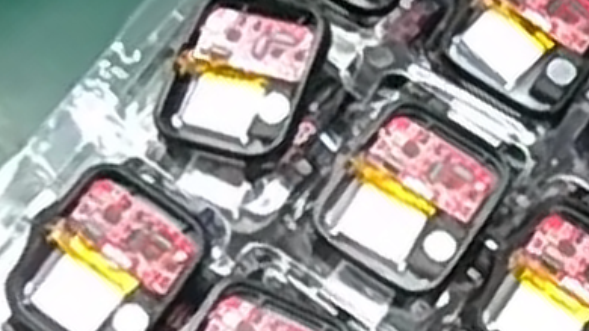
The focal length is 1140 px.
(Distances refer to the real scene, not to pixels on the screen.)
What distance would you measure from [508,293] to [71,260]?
104mm

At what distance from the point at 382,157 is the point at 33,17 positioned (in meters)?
0.164

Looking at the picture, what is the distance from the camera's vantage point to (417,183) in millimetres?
276

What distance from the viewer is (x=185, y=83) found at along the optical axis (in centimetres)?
29.3

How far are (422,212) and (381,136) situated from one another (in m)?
0.021

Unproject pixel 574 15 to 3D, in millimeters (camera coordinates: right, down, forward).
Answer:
(72, -39, 291)

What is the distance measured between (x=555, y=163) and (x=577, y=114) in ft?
0.047

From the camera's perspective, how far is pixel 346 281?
28.1 cm

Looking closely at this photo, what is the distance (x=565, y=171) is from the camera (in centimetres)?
27.8

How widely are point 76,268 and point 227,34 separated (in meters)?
0.070

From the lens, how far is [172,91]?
0.292 meters

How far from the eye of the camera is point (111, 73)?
291 mm

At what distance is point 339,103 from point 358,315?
5.5cm

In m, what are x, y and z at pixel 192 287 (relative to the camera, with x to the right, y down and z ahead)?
(-0.023, 0.028, 0.265)

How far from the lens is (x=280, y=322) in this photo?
0.262 meters

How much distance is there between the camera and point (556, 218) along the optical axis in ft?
0.886

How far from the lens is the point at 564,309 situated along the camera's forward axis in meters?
0.263

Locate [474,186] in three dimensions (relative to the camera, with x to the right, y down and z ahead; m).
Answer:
(0.044, 0.005, 0.274)
